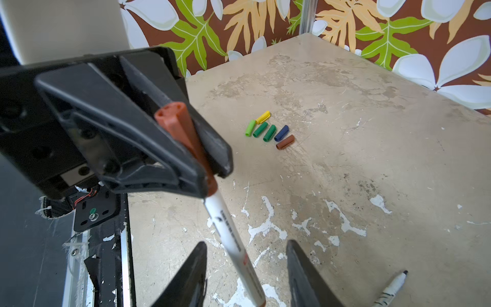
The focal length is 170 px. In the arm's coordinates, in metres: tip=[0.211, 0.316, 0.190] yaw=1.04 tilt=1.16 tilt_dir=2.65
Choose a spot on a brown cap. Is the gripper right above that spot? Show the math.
Brown cap: at (183, 132)
Where the gripper would land: (243, 251)
Error right in the image ≈ -0.018 m
Error up in the image ≈ 0.028 m
Image right, in the arm's axes = (cos(yaw), sin(yaw)) = (cos(1.04), sin(1.04)) = (0.506, 0.862)
Image up, in the arm's axes = (-sin(yaw), cos(yaw)) = (-0.862, 0.506)
Move = error right × image right + error up × image up = -0.018 × (0.506, 0.862) + 0.028 × (-0.862, 0.506) = (-0.033, -0.001) m
Goal = tip + move = (0.211, 0.316) + (-0.033, -0.001) = (0.178, 0.315) m
Length of the move = √((-0.033)² + (-0.001)²) = 0.033 m
Lined up (within 0.02 m)? 0.033 ≥ 0.02, so no
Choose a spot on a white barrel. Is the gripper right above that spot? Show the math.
White barrel: at (231, 239)
Where the gripper would land: (243, 251)
Error right in the image ≈ -0.006 m
Error up in the image ≈ 0.004 m
Image right, in the arm's axes = (cos(yaw), sin(yaw)) = (cos(1.04), sin(1.04)) = (0.506, 0.862)
Image up, in the arm's axes = (-sin(yaw), cos(yaw)) = (-0.862, 0.506)
Move = error right × image right + error up × image up = -0.006 × (0.506, 0.862) + 0.004 × (-0.862, 0.506) = (-0.006, -0.003) m
Goal = tip + move = (0.211, 0.316) + (-0.006, -0.003) = (0.205, 0.313) m
Length of the move = √((-0.006)² + (-0.003)²) = 0.007 m
Lined up (within 0.02 m)? 0.007 < 0.02, so yes
